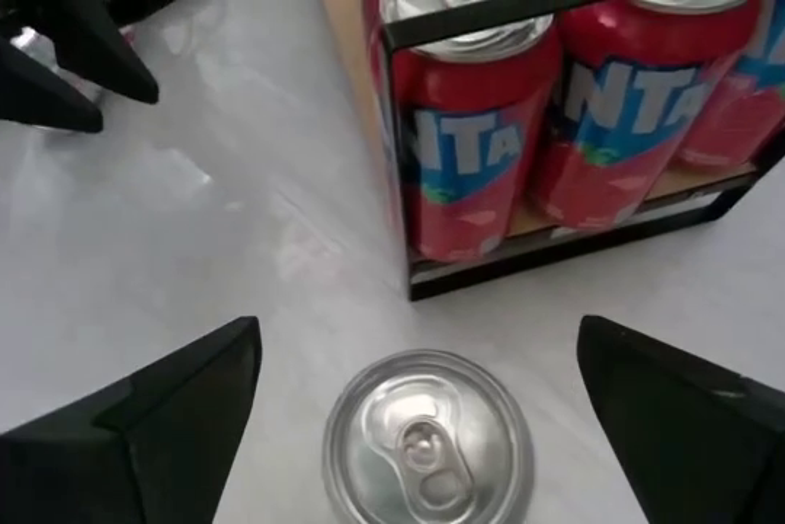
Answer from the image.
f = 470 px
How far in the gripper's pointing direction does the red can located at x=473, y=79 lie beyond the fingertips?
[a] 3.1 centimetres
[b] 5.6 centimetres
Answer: [b] 5.6 centimetres
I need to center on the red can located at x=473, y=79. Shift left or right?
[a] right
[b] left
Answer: [a] right
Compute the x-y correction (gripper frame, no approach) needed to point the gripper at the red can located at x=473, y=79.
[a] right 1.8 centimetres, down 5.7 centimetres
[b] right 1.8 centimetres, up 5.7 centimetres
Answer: [b] right 1.8 centimetres, up 5.7 centimetres
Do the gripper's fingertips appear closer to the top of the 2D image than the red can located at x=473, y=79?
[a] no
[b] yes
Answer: [a] no
